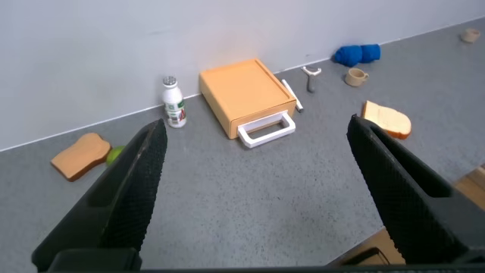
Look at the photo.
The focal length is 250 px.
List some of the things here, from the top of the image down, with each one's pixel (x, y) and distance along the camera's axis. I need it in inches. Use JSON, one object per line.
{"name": "beige cup", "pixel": [470, 36], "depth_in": 42.2}
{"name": "blue cloth roll", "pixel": [370, 53], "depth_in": 34.8}
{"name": "blue cloth roll", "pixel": [348, 56], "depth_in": 34.2}
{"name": "gray peeler", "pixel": [311, 72], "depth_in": 33.5}
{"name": "beige cup", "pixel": [355, 77], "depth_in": 31.5}
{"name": "orange box", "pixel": [243, 92], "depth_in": 26.1}
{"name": "white bottle", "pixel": [172, 97], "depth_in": 23.1}
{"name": "bread slice", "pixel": [396, 123], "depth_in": 27.4}
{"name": "bread slice", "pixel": [90, 150], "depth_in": 22.9}
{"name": "green fruit", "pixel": [114, 152], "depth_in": 21.2}

